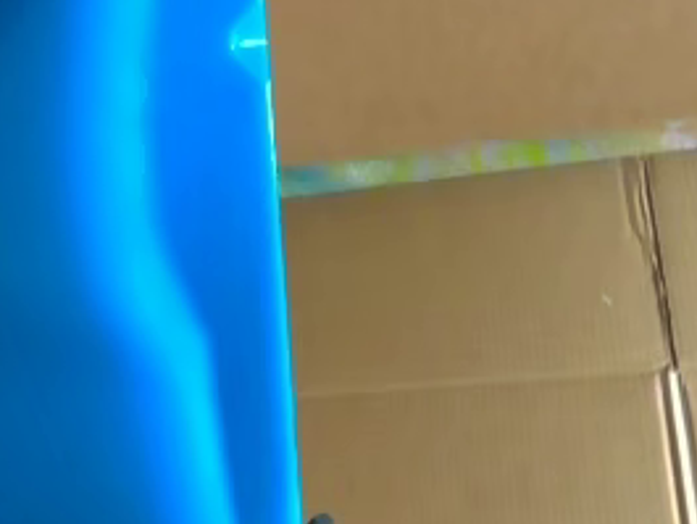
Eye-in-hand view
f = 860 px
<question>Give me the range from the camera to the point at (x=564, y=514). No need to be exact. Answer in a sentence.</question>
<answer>From the lens, the point at (x=564, y=514) is about 761 mm away.</answer>
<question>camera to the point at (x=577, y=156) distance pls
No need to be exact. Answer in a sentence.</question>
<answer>The depth of the point at (x=577, y=156) is 851 mm.</answer>
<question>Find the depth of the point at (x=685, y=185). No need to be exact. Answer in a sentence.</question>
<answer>The camera sees the point at (x=685, y=185) at a depth of 816 mm.</answer>
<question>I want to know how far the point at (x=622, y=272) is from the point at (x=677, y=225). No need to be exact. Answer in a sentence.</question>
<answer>The Euclidean distance from the point at (x=622, y=272) to the point at (x=677, y=225) measures 66 mm.</answer>
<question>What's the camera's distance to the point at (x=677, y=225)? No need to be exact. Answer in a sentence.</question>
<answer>The camera depth at the point at (x=677, y=225) is 807 mm.</answer>
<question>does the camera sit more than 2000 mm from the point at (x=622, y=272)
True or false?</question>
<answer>False</answer>
